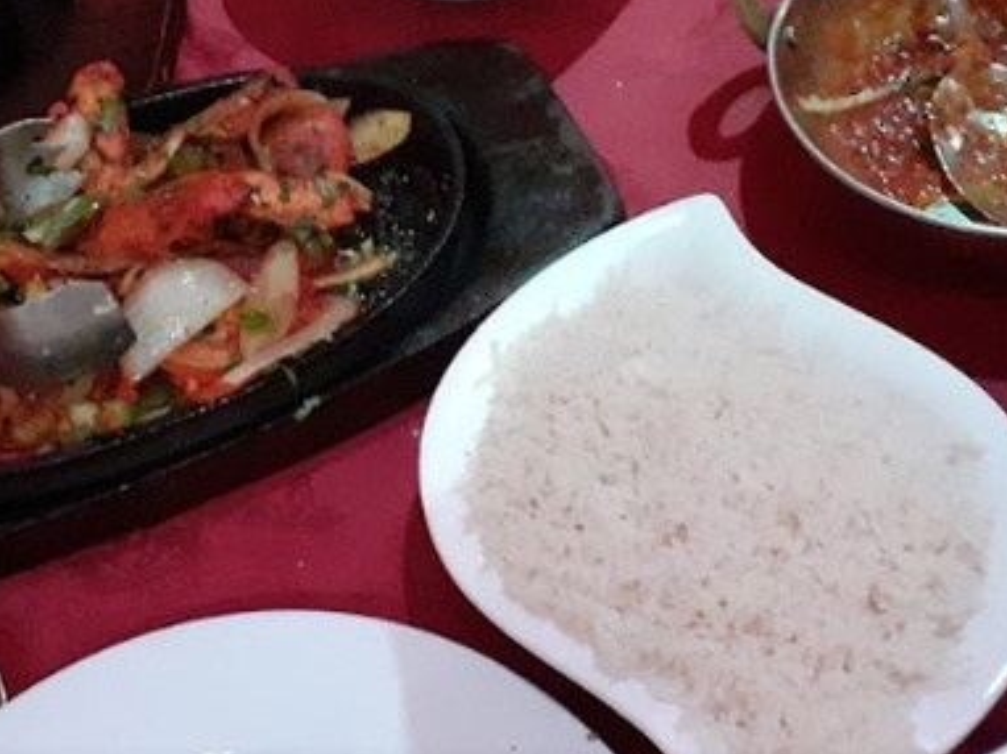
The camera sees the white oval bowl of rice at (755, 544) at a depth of 53.4 cm.
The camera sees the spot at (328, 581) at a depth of 57.5 cm.
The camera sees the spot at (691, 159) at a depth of 66.0 cm.
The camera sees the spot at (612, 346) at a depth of 56.9 cm.
